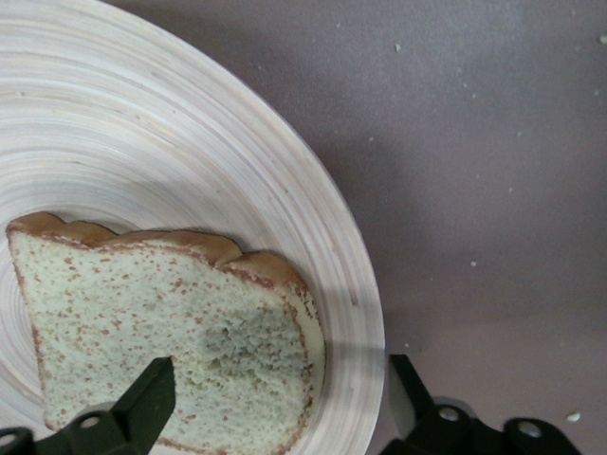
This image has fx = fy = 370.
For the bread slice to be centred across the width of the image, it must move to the right.
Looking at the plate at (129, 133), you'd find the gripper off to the right in this shot.
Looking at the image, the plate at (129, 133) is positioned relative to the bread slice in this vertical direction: up.
